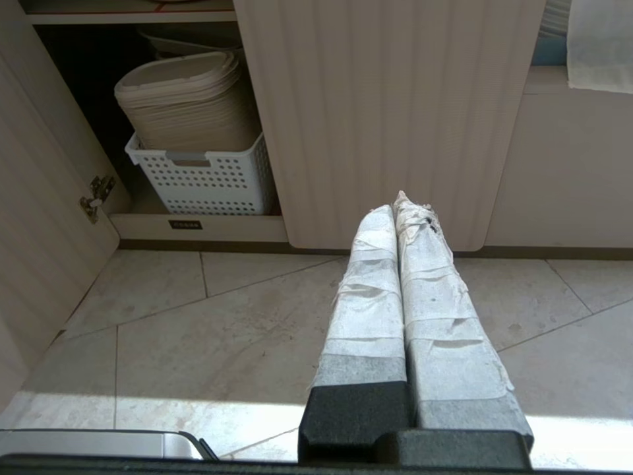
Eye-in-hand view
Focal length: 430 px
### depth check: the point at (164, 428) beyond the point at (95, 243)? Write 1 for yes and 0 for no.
0

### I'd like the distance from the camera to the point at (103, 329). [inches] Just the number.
35.9

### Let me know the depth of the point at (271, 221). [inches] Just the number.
36.4

